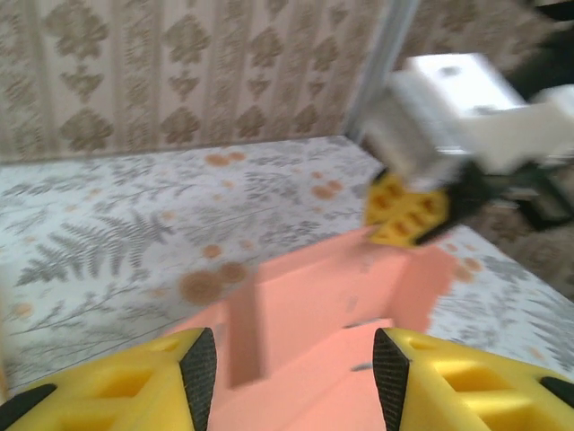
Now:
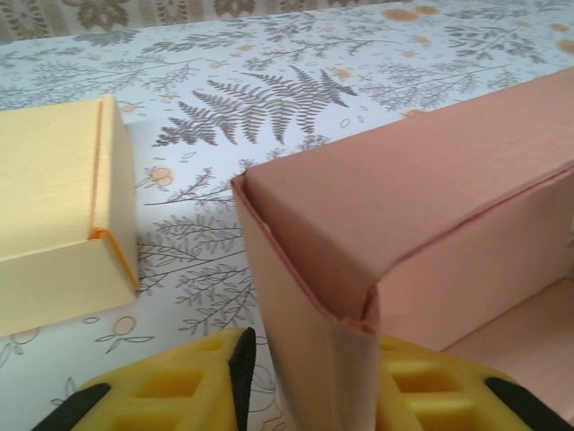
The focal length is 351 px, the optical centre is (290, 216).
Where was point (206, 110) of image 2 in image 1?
[60, 252]
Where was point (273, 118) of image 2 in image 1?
[112, 257]
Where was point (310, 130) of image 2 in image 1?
[138, 265]
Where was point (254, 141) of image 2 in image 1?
[96, 276]
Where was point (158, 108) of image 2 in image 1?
[19, 251]
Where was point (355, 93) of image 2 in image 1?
[174, 232]
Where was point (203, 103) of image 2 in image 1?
[57, 245]
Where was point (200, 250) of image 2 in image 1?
[53, 363]
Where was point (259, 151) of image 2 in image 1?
[100, 284]
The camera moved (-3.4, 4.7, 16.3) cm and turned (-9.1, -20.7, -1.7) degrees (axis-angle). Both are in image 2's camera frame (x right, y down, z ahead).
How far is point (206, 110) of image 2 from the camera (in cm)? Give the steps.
Match in image 1: (60, 252)
Lens distortion: small
Corrected for the turn = (60, 252) rotated by (9.1, 20.7, 1.7) degrees = (212, 190)
Shift in y = 190 - 110 = 80 px
Pixels from centre = 190 - 216 = -26 px
Depth = (focal length · move down - pixels from centre · move ahead) / shift = (351 · 4.7 - (-26) · 16.3) / 80 = (1649.7 - (-423.8)) / 80 = 2073.5 / 80 = 25.9 cm
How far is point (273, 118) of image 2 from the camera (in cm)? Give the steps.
Match in image 1: (112, 257)
Lens distortion: small
Corrected for the turn = (112, 257) rotated by (9.1, 20.7, 1.7) degrees = (252, 196)
Shift in y = 196 - 118 = 78 px
Pixels from centre = 196 - 216 = -20 px
Depth = (focal length · move down - pixels from centre · move ahead) / shift = (351 · 4.7 - (-20) · 16.3) / 78 = (1649.7 - (-326)) / 78 = 1975.7 / 78 = 25.3 cm
